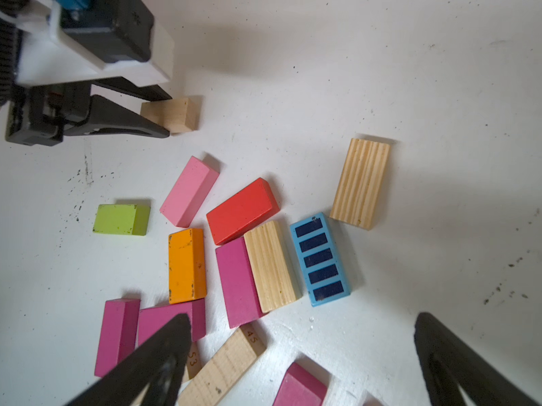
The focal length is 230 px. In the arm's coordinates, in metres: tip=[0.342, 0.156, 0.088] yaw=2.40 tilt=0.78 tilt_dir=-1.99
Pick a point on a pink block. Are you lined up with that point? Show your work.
Pink block: at (196, 181)
Spot straight below the gripper: (327, 304)
Error right in the picture ≈ -0.123 m
Error up in the picture ≈ 0.096 m
Picture right, in the arm's axes = (cos(yaw), sin(yaw)) = (cos(2.40), sin(2.40)) = (-0.737, 0.675)
Picture up, in the arm's axes = (-sin(yaw), cos(yaw)) = (-0.675, -0.737)
Move = error right · picture right + error up · picture up = -0.123 · (-0.737, 0.675) + 0.096 · (-0.675, -0.737) = (0.026, -0.154) m
New position = tip + move = (0.342, 0.156) + (0.026, -0.154) = (0.368, 0.002) m
Length of the move = √(0.026² + (-0.154)²) = 0.156 m
Lined up (within 0.02 m)? 0.156 ≥ 0.02, so no
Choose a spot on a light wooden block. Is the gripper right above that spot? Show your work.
Light wooden block: at (223, 371)
Spot straight below the gripper: (327, 304)
Error right in the picture ≈ -0.081 m
Error up in the picture ≈ -0.049 m
Picture right, in the arm's axes = (cos(yaw), sin(yaw)) = (cos(2.40), sin(2.40)) = (-0.737, 0.675)
Picture up, in the arm's axes = (-sin(yaw), cos(yaw)) = (-0.675, -0.737)
Move = error right · picture right + error up · picture up = -0.081 · (-0.737, 0.675) + (-0.049) · (-0.675, -0.737) = (0.093, -0.019) m
New position = tip + move = (0.342, 0.156) + (0.093, -0.019) = (0.435, 0.137) m
Length of the move = √(0.093² + (-0.019)²) = 0.095 m
Lined up (within 0.02 m)? 0.095 ≥ 0.02, so no
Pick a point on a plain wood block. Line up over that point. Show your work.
Plain wood block: at (363, 172)
Spot straight below the gripper: (327, 304)
Error right in the picture ≈ 0.030 m
Error up in the picture ≈ 0.087 m
Picture right, in the arm's axes = (cos(yaw), sin(yaw)) = (cos(2.40), sin(2.40)) = (-0.737, 0.675)
Picture up, in the arm's axes = (-sin(yaw), cos(yaw)) = (-0.675, -0.737)
Move = error right · picture right + error up · picture up = 0.030 · (-0.737, 0.675) + 0.087 · (-0.675, -0.737) = (-0.081, -0.044) m
New position = tip + move = (0.342, 0.156) + (-0.081, -0.044) = (0.261, 0.112) m
Length of the move = √((-0.081)² + (-0.044)²) = 0.092 m
Lined up before the move (within 0.02 m)? 0.092 ≥ 0.02, so no
